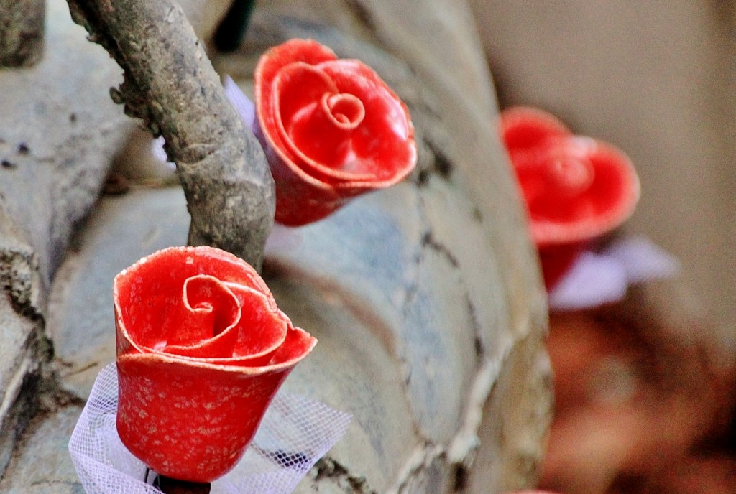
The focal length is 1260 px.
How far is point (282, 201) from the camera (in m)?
0.38
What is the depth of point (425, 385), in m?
0.42
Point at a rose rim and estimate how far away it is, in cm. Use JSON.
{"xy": [211, 362], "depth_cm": 31.7}
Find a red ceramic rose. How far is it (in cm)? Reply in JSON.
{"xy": [197, 360], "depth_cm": 31.8}
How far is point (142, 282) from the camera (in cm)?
33.0
